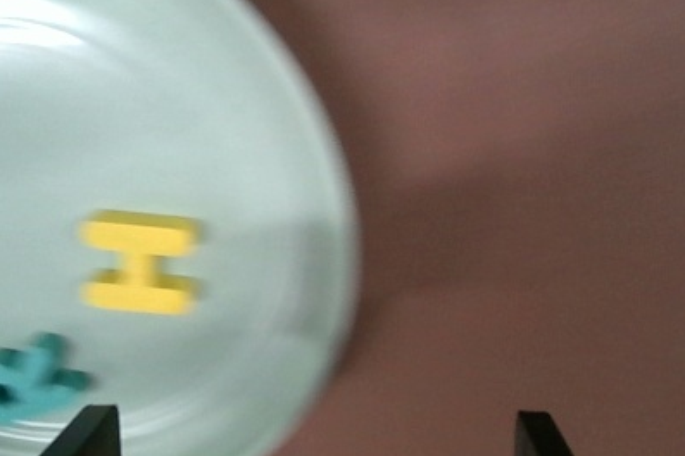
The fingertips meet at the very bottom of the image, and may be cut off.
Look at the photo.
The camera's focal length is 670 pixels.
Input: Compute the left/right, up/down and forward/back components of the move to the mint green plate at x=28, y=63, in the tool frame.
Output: Left 0.083 m / up 0.096 m / forward 0.031 m.
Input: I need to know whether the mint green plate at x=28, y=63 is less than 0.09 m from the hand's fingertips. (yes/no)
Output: No.
